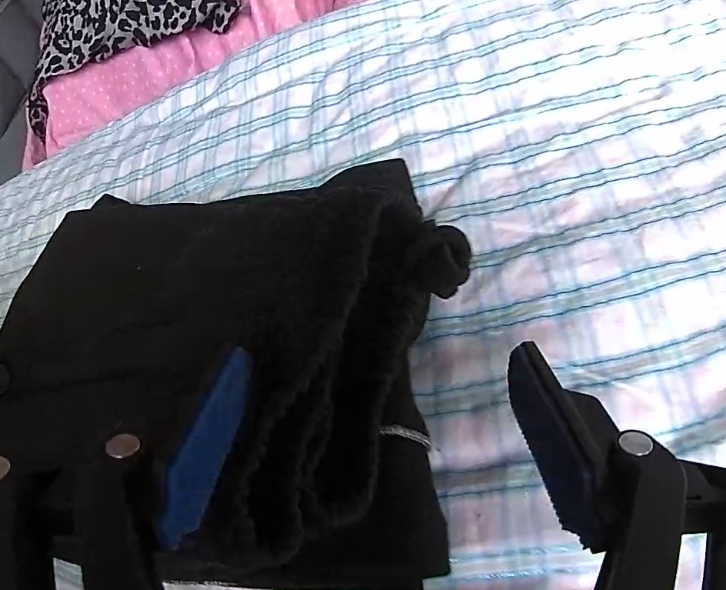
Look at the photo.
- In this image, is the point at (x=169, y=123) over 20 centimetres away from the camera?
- yes
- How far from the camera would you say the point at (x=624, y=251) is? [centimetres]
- 18 centimetres
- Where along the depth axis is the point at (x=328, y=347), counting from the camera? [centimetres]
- 14 centimetres
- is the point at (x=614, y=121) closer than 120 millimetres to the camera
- no
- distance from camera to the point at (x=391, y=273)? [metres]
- 0.16 metres
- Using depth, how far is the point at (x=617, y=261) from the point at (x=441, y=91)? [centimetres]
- 17 centimetres
